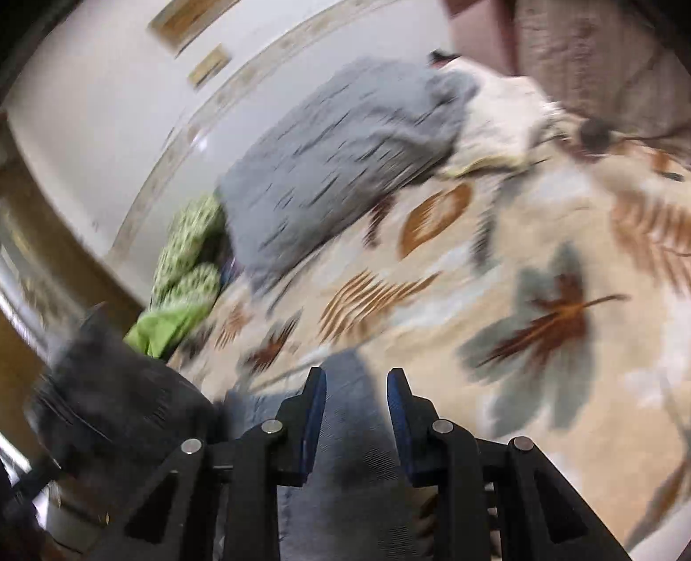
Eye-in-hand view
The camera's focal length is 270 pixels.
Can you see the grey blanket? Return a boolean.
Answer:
True
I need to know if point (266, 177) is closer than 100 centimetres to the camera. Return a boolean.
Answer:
True
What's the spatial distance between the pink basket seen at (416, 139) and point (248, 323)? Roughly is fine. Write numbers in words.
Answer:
Pink basket not visible.
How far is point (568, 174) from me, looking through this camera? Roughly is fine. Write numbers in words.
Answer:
Twenty-three centimetres.
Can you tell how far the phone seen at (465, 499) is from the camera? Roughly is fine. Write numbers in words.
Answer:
Not found.
